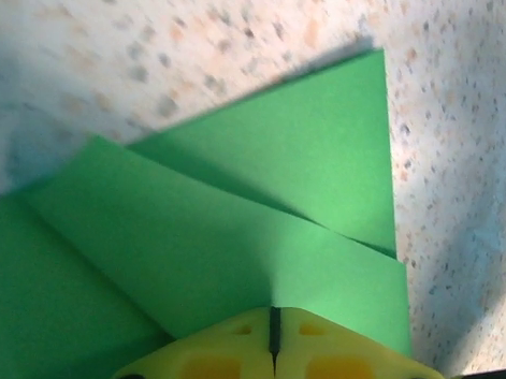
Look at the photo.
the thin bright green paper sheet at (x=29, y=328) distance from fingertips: 5.0 centimeters.
